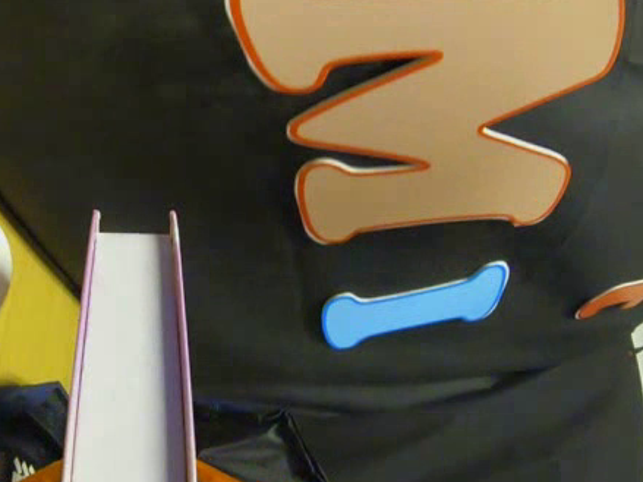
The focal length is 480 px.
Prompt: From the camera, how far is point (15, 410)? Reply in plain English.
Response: Roughly 31.7cm from the viewpoint.

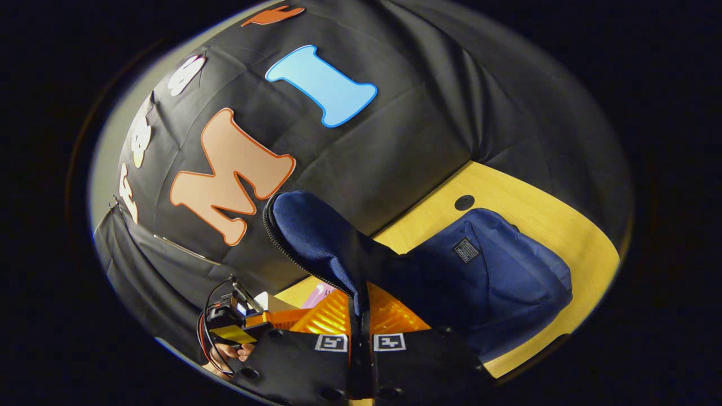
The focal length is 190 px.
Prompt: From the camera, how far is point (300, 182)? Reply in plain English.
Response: Roughly 42.9cm from the viewpoint.

